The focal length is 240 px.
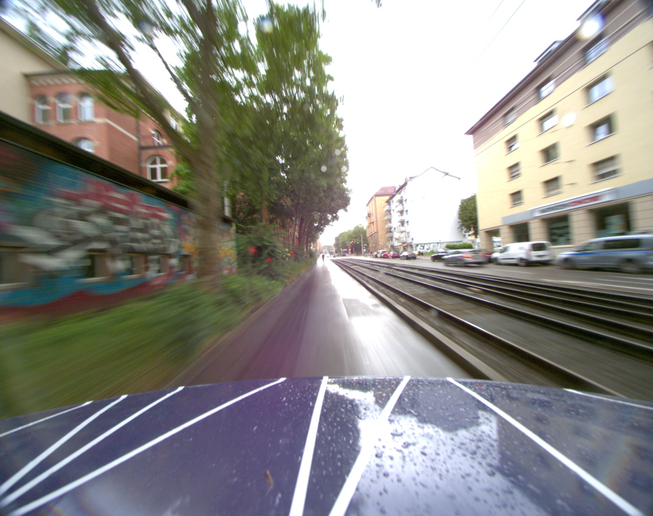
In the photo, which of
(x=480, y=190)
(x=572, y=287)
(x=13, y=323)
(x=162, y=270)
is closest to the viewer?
(x=13, y=323)

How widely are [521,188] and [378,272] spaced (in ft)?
57.4

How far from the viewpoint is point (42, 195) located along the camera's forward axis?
5710mm

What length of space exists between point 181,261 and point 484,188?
105 ft

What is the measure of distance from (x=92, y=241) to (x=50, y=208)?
50.0 inches

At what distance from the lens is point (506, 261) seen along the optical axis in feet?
63.0

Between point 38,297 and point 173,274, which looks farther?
point 173,274

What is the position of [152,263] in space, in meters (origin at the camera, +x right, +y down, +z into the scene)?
(-6.51, 0.19, 9.04)

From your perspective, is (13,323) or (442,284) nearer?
(13,323)

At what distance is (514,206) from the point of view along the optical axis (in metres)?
24.3

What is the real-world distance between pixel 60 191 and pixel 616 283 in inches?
703

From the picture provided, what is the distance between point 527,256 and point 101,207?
2324 centimetres

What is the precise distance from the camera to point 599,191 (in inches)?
644

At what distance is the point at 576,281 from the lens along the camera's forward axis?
9.82 metres

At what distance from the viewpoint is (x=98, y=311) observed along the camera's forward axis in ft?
22.7

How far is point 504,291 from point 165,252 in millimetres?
12775

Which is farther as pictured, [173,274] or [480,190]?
[480,190]

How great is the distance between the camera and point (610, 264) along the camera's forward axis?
12.1 m

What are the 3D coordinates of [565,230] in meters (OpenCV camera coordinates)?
(42.58, -4.82, 42.92)

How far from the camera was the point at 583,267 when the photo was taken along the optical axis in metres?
14.6

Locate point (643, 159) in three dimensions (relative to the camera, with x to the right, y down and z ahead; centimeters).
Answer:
(1881, -582, 1424)

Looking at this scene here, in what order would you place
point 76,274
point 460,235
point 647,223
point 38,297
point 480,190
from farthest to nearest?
1. point 460,235
2. point 480,190
3. point 647,223
4. point 76,274
5. point 38,297

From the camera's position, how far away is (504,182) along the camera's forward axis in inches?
999
